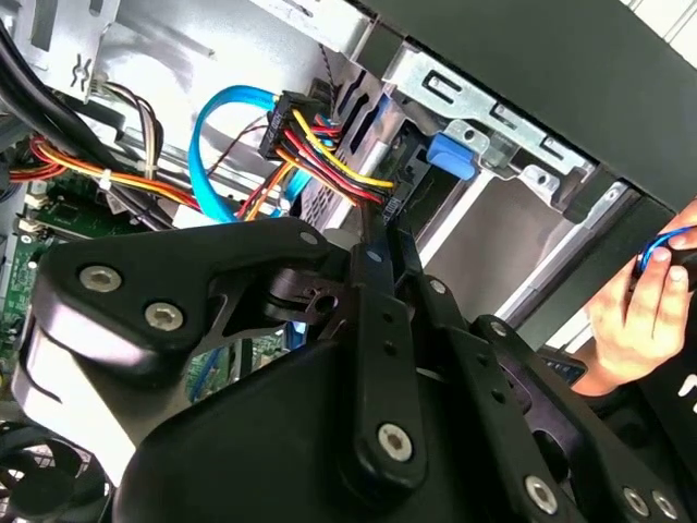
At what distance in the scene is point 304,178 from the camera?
0.230 meters

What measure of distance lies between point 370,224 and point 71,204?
0.231 metres

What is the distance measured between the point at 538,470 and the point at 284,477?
41mm

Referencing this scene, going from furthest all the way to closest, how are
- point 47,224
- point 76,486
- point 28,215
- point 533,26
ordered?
point 76,486, point 28,215, point 47,224, point 533,26

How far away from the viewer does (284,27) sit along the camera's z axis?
25.7cm

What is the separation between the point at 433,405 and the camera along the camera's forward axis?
8.6 centimetres

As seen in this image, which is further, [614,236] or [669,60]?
[614,236]

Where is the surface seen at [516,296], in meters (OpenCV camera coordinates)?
(0.070, 0.016, 0.178)

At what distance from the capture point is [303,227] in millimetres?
117

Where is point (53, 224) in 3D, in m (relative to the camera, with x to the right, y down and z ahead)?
(-0.176, -0.020, 0.255)

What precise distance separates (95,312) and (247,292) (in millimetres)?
43

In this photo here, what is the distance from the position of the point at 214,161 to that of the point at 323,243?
0.702ft

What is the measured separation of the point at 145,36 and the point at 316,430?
26.6 cm

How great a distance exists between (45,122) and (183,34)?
4.53 inches

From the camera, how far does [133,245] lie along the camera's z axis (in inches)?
3.22

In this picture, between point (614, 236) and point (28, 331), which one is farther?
point (614, 236)

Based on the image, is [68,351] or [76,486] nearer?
[68,351]

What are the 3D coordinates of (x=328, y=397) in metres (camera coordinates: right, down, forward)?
(-0.003, 0.025, 0.077)

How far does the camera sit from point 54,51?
19.9 cm

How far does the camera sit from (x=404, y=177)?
156mm

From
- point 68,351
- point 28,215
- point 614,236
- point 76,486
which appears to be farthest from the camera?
point 76,486

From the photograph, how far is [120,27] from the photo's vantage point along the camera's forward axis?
0.246 meters

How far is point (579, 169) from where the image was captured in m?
0.150
